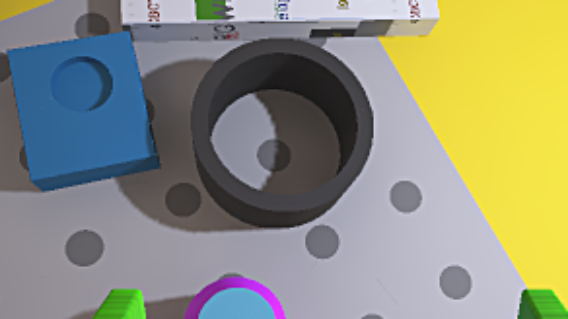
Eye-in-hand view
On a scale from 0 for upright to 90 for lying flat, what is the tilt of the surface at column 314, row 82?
0 deg.
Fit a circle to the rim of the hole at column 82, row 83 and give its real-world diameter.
3.1 centimeters.
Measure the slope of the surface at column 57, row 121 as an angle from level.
0 deg.
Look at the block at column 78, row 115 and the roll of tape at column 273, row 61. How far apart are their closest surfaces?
1.9 centimeters.
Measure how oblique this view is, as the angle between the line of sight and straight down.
18 deg.
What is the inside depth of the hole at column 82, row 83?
0.7 centimeters.
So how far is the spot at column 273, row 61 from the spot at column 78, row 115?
10.5 centimeters.
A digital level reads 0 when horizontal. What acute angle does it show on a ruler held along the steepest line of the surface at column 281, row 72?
90 deg.
